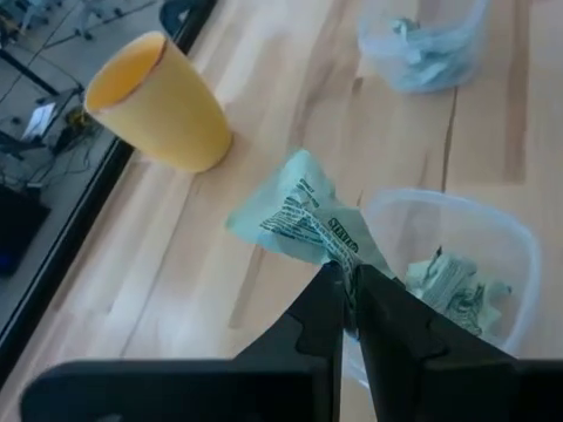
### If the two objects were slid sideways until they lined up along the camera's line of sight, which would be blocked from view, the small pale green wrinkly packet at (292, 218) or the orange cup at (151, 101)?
the orange cup

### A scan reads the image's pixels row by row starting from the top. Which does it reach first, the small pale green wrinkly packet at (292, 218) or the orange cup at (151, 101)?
the orange cup

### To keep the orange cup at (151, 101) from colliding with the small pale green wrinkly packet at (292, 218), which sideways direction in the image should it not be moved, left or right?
right

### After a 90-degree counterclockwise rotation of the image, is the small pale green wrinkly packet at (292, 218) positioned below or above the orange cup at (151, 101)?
above

